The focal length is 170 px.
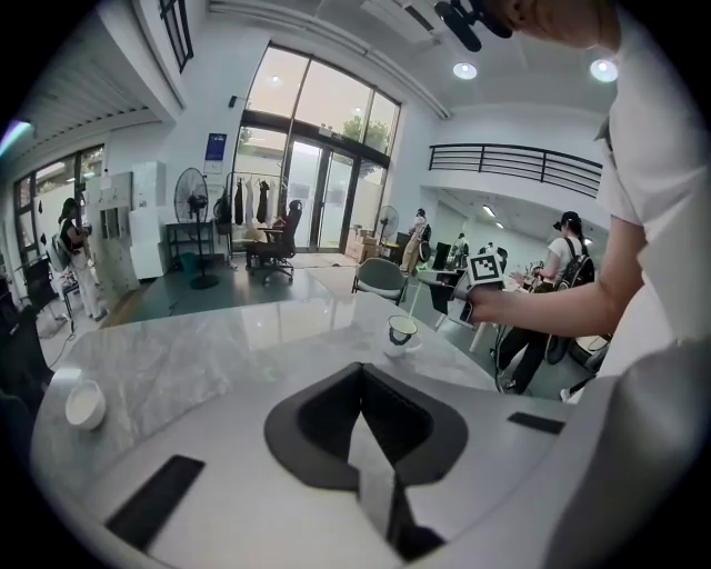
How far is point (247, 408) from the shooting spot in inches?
8.74

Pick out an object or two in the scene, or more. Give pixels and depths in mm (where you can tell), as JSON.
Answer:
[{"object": "cup", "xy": [400, 330], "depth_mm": 390}, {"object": "dish", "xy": [83, 406]}]

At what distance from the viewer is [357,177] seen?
144.12 inches

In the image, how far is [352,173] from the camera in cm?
356.3

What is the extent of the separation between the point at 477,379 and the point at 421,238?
393.1 cm

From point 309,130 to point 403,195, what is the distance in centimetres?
286.4

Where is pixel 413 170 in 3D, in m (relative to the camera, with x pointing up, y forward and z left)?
(3.197, 4.120, -1.570)

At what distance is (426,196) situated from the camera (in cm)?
475.6

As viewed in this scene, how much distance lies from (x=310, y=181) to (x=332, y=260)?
176.2 cm

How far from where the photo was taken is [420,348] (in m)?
0.454

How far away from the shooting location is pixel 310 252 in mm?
3815

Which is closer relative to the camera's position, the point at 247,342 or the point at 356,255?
the point at 247,342

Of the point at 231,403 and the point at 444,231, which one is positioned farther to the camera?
the point at 444,231

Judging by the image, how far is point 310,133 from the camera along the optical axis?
2.615 metres

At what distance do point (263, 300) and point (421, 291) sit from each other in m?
2.640

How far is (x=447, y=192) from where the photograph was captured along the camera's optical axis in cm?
479.3

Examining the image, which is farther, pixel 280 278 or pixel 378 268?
pixel 280 278

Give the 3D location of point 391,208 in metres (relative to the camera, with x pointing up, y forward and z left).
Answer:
(1.922, 4.059, -0.852)
